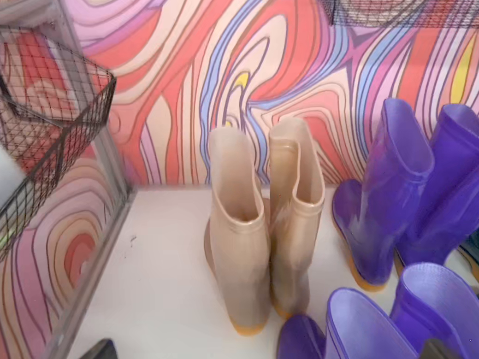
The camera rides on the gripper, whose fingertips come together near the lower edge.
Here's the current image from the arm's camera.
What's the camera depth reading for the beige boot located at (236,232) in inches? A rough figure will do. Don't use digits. twelve inches
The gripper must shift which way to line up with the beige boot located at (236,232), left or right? left
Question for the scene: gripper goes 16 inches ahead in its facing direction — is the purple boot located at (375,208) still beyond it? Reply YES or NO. NO
